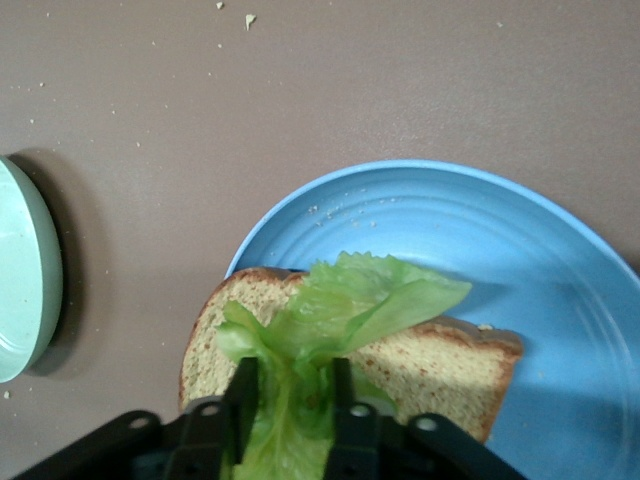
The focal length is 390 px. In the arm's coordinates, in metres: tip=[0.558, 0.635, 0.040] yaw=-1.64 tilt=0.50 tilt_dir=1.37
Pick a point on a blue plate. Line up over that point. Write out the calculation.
Blue plate: at (560, 280)
Going straight down, the gripper lands at: (296, 382)
Offset right in the image ≈ 0.097 m
Offset up in the image ≈ 0.044 m
Image right, in the arm's axes = (cos(yaw), sin(yaw)) = (cos(-1.64), sin(-1.64)) = (-0.069, -0.998)
Image up, in the arm's axes = (-sin(yaw), cos(yaw)) = (0.998, -0.069)
Move = offset right × image right + offset up × image up = 0.097 × (-0.069, -0.998) + 0.044 × (0.998, -0.069) = (0.037, -0.100) m
Target = tip + move = (0.558, 0.635) + (0.037, -0.100) = (0.595, 0.535) m
Distance to move = √(0.037² + (-0.100)²) = 0.107 m
Lined up before the move (within 0.02 m)? 0.107 ≥ 0.02, so no
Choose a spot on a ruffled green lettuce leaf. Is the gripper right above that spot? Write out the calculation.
Ruffled green lettuce leaf: at (351, 299)
Going straight down, the gripper lands at: (296, 382)
Offset right in the image ≈ 0.025 m
Offset up in the image ≈ 0.037 m
Image right, in the arm's axes = (cos(yaw), sin(yaw)) = (cos(-1.64), sin(-1.64)) = (-0.069, -0.998)
Image up, in the arm's axes = (-sin(yaw), cos(yaw)) = (0.998, -0.069)
Move = offset right × image right + offset up × image up = 0.025 × (-0.069, -0.998) + 0.037 × (0.998, -0.069) = (0.035, -0.028) m
Target = tip + move = (0.558, 0.635) + (0.035, -0.028) = (0.593, 0.607) m
Distance to move = √(0.035² + (-0.028)²) = 0.045 m
Lined up (within 0.02 m)? 0.045 ≥ 0.02, so no
